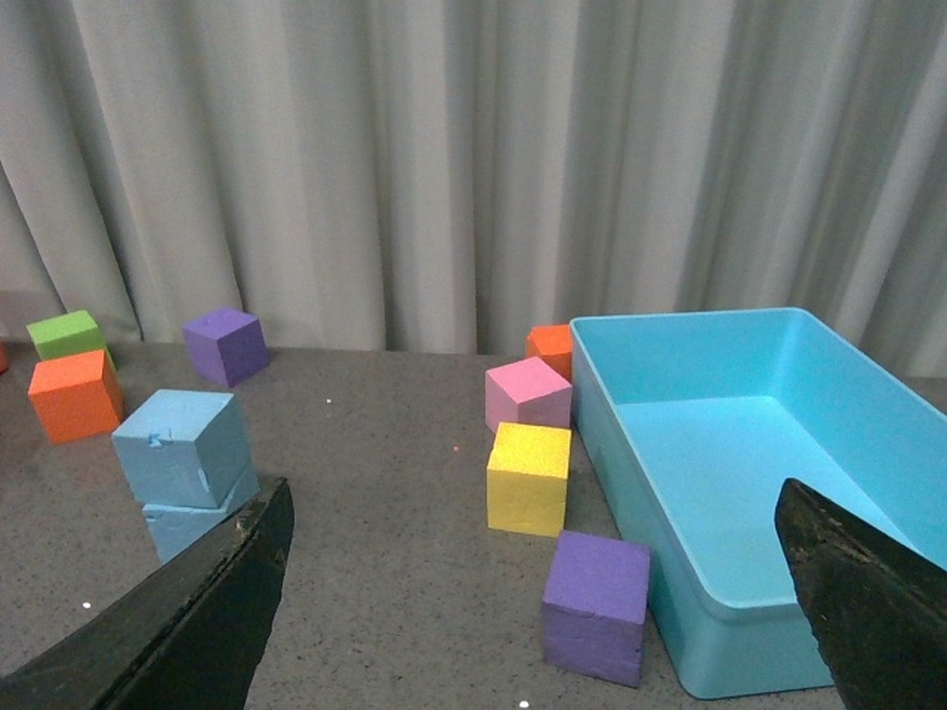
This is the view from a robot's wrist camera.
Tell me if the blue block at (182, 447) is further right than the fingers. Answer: No
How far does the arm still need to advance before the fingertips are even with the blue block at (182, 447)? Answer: 219 millimetres
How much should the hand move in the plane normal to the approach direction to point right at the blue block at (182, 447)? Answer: 194 millimetres to the left, 164 millimetres down
